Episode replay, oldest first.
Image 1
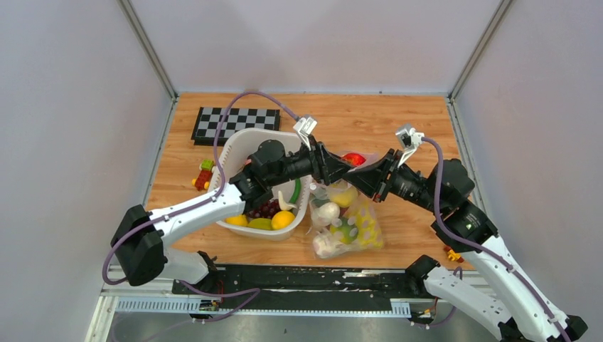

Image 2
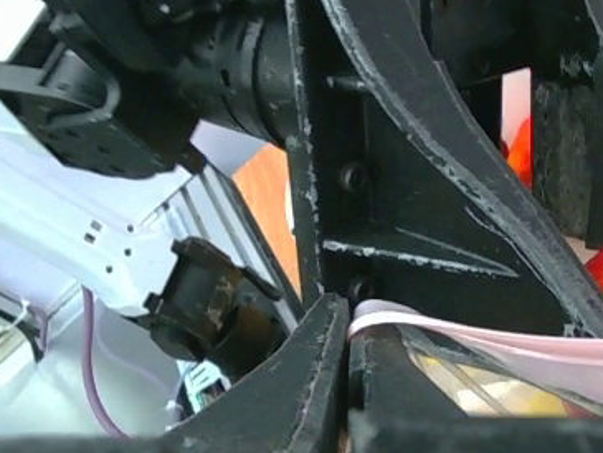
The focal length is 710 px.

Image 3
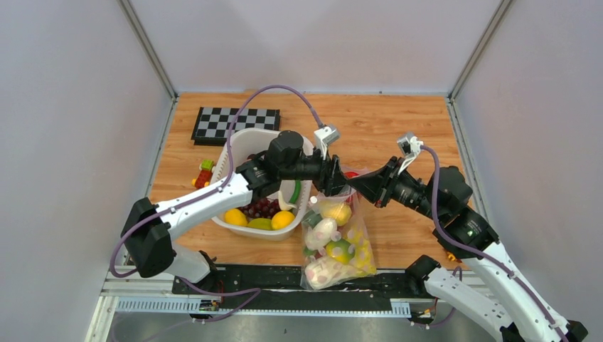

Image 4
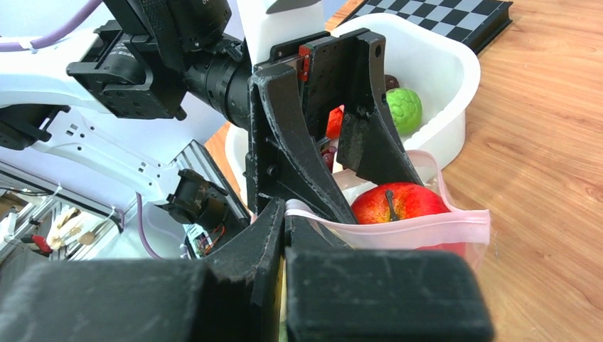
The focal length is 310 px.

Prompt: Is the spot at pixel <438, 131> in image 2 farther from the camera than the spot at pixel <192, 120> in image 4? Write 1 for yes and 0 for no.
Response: 0

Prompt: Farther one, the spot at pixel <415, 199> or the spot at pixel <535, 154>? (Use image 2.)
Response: the spot at pixel <535, 154>

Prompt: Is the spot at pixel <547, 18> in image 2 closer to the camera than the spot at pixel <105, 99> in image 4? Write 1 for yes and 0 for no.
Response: 1

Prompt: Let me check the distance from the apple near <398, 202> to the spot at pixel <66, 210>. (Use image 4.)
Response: roughly 110.7cm

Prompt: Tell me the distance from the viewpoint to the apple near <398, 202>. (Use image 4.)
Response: roughly 18.4cm

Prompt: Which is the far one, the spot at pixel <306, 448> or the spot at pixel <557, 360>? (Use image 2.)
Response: the spot at pixel <557, 360>

